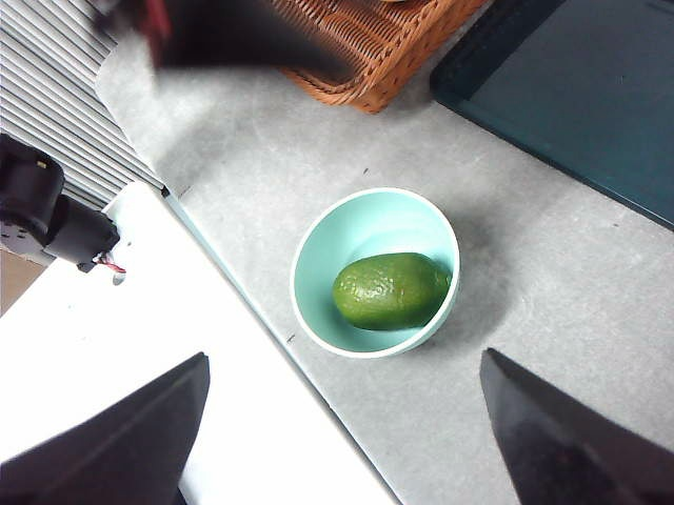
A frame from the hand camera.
[request] Distance and direction, both horizontal and vertical, from the gripper's aim to the basket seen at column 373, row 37? (in meters)
[reply] right 0.03; up 0.10
[request] The teal bowl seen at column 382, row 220, left or right of the fingertips, and how much? (in meters)
[reply] right 0.03
[request] For the next grasp on the dull green avocado, shift left or shift right?
[reply] right
[request] What is the depth value of the dull green avocado? (in meters) Just the number.
[reply] 0.31
